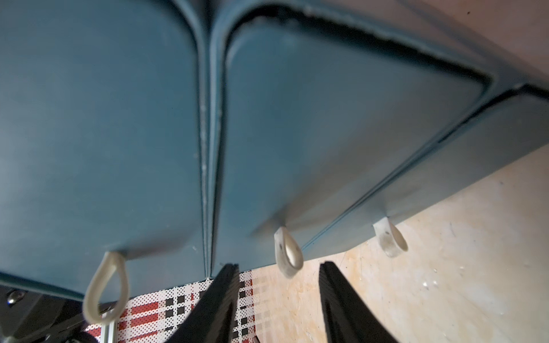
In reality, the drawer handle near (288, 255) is 1.4 centimetres wide.
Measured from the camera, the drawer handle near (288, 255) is 9.8 centimetres away.
